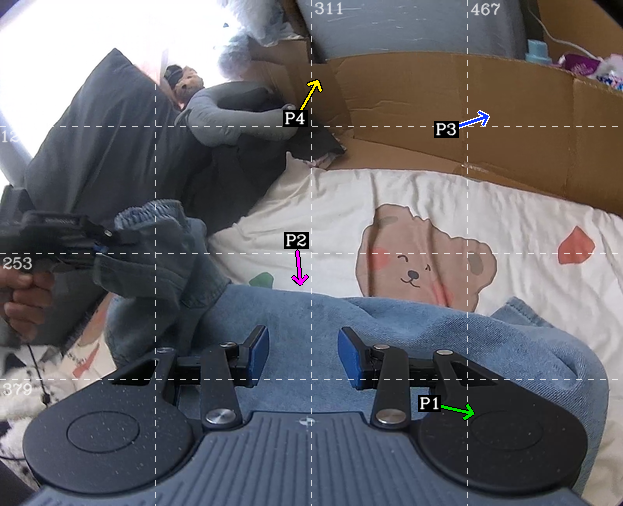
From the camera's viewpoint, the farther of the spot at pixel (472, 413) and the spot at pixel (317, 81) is the spot at pixel (317, 81).
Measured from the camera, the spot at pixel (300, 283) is 41.5 cm away.
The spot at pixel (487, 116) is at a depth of 37.8 cm.
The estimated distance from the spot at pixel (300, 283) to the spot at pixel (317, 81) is 51.3 cm.
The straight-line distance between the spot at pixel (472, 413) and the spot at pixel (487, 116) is 50.8 cm.
